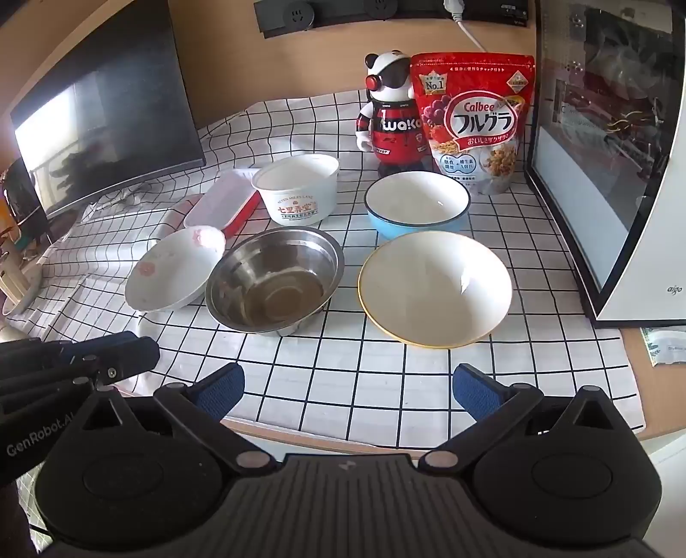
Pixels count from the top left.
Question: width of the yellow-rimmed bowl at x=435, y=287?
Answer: 6 inches

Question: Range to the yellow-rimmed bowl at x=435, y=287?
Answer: 14 inches

